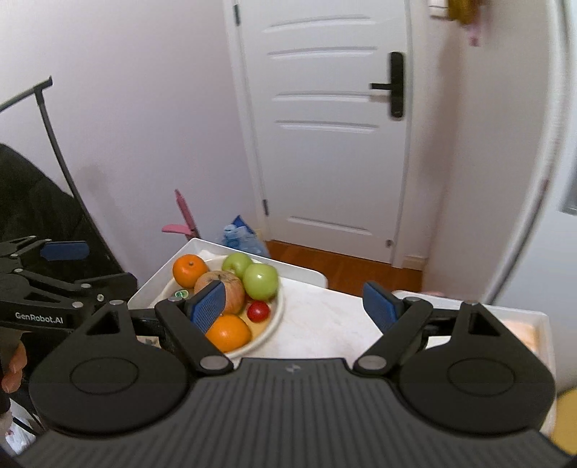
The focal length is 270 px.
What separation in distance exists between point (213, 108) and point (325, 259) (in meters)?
1.021

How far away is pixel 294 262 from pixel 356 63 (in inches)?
43.78

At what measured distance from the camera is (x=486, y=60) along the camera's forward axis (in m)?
0.403

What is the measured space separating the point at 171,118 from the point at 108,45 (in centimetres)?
40.1

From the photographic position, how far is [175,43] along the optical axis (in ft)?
2.646

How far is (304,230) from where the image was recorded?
1583 millimetres

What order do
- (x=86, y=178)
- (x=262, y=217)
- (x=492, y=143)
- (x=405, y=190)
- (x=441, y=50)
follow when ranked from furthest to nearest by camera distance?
1. (x=262, y=217)
2. (x=405, y=190)
3. (x=441, y=50)
4. (x=86, y=178)
5. (x=492, y=143)

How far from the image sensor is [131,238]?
2.774 ft

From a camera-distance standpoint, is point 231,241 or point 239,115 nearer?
point 231,241

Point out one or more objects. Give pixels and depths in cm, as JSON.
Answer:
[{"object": "green apple", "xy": [260, 281], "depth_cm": 36.6}]

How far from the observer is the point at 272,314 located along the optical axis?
380 mm

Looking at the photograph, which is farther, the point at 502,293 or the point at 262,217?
the point at 262,217

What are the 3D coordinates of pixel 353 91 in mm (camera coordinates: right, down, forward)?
(263, -545, 1018)

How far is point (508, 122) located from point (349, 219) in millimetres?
1085

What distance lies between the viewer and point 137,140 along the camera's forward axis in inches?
31.19

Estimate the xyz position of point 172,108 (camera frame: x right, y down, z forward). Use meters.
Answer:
(-0.459, -0.436, 0.907)

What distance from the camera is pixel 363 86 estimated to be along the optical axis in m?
0.988

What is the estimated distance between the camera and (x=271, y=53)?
1.052 metres
